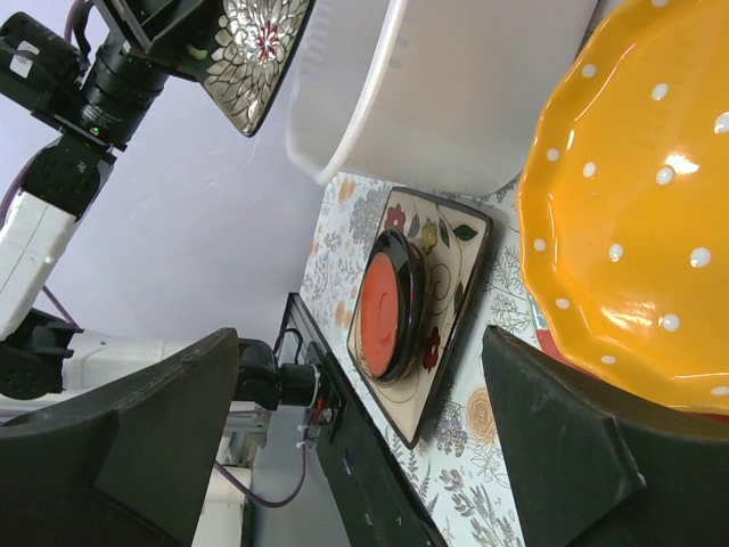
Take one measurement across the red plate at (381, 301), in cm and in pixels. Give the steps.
True size ≈ 12.0 cm
Opposite edges: (380, 253), (380, 375)
Apparent size = 375 - 253 = 122 px
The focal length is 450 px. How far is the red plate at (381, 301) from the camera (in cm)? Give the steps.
Depth = focal length * true size / apparent size = 450 * 12.0 / 122 = 44.3 cm
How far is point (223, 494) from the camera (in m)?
1.02
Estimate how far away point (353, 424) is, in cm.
55.4
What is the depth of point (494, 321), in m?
0.34
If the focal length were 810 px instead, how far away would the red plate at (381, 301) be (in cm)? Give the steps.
Depth = focal length * true size / apparent size = 810 * 12.0 / 122 = 79.7 cm
